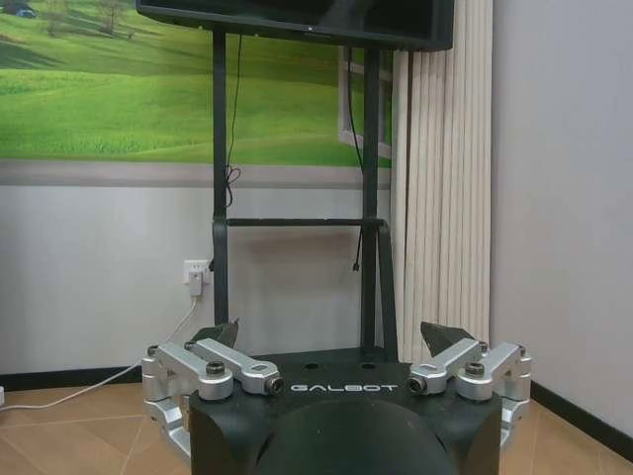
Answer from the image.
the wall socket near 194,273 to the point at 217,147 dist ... 44 cm
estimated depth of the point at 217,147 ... 122 cm
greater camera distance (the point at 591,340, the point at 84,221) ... The point at 84,221
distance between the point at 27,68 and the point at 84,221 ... 50 cm
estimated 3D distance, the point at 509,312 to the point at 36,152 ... 169 cm
